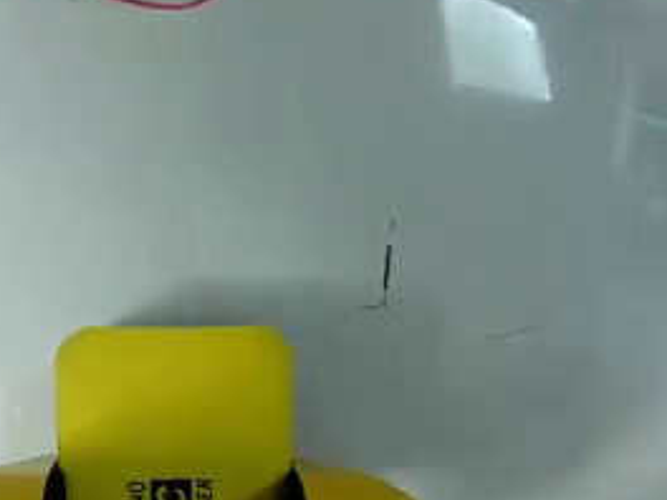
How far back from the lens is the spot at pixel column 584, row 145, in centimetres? 17.3
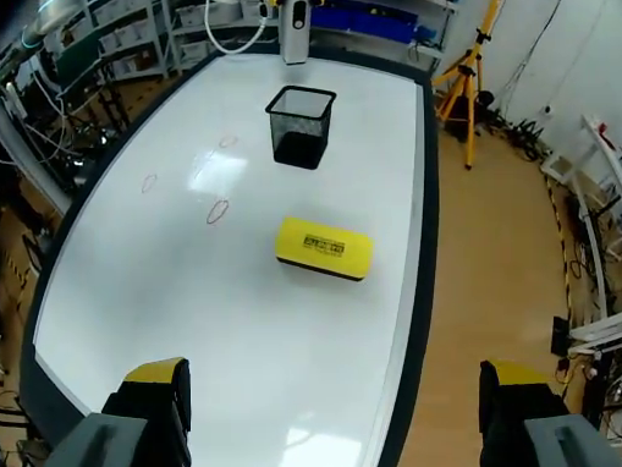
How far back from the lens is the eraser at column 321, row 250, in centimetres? 28.8
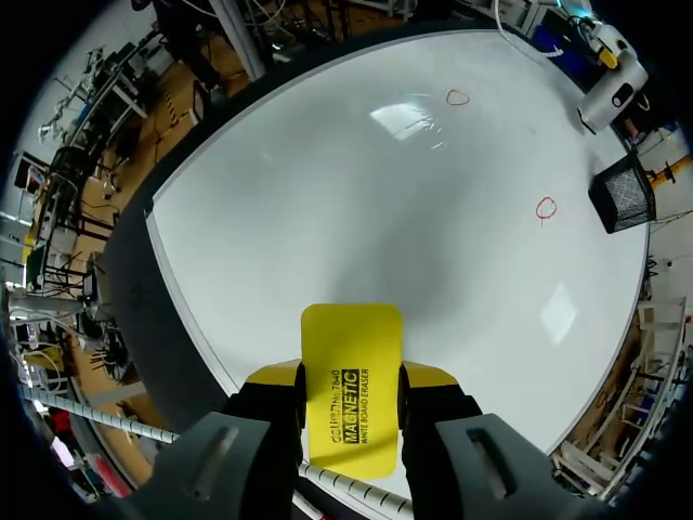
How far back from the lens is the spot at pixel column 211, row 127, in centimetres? 21.2
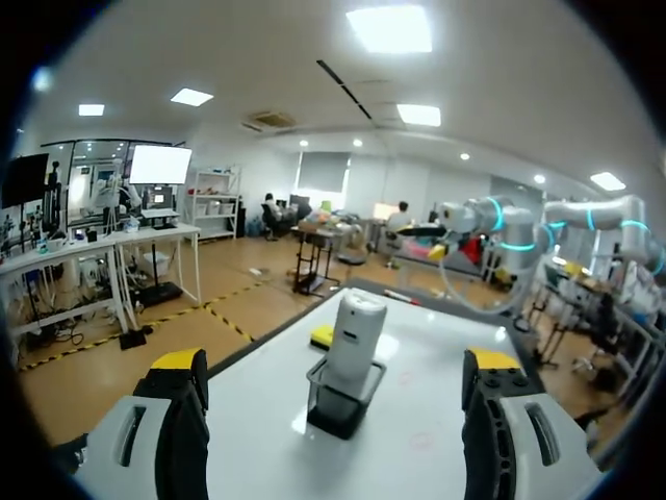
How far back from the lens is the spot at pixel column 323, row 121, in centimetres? 356.6
